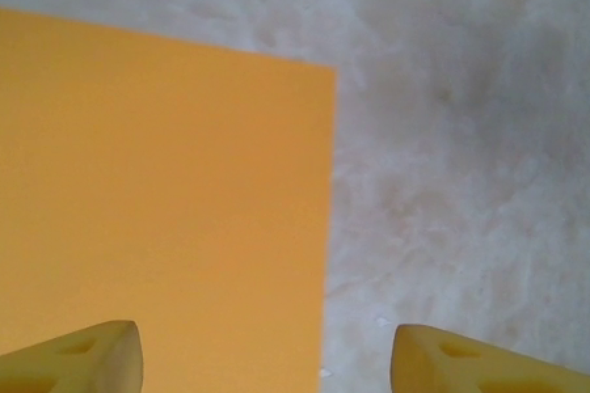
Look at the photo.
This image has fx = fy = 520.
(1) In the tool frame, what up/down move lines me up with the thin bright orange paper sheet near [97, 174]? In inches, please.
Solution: 0.9 in down
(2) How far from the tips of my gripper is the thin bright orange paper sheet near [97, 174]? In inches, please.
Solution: 5.1 in
